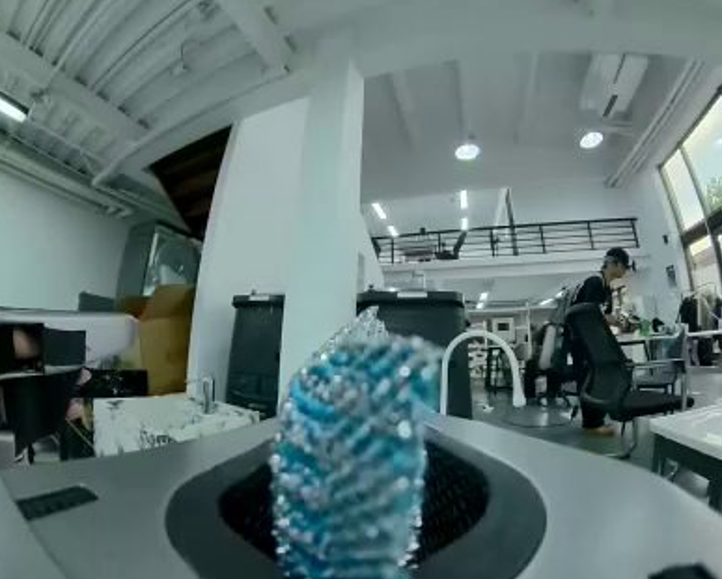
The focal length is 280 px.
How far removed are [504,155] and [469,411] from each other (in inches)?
225.57

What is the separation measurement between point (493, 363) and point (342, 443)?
4.55 metres

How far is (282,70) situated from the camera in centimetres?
144.5

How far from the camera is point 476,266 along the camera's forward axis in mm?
5664

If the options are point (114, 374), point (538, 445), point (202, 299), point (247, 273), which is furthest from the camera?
point (247, 273)

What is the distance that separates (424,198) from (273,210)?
4780 mm

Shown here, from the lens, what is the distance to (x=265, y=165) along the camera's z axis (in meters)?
2.02

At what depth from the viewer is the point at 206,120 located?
1.80 meters

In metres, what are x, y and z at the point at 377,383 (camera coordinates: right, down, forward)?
(0.004, 0.025, 0.073)

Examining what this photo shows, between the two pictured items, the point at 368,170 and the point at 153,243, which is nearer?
the point at 153,243

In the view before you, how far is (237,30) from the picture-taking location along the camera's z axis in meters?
1.29

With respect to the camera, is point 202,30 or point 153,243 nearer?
point 202,30

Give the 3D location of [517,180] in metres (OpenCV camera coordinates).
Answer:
(3.281, -2.255, 5.189)

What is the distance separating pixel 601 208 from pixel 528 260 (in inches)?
81.26

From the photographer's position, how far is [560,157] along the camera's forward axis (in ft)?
15.64

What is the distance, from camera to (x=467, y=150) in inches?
201.13

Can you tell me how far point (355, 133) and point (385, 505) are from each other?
1.53 m

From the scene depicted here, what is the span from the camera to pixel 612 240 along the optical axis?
15.250 ft

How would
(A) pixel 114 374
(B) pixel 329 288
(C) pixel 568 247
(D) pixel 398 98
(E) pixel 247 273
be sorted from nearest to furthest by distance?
1. (B) pixel 329 288
2. (A) pixel 114 374
3. (E) pixel 247 273
4. (D) pixel 398 98
5. (C) pixel 568 247

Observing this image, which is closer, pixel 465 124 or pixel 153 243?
pixel 153 243

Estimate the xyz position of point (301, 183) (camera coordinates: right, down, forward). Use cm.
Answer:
(-26.7, -46.8, 118.9)

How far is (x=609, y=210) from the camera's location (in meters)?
4.71

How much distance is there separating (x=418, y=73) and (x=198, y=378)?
15.944ft
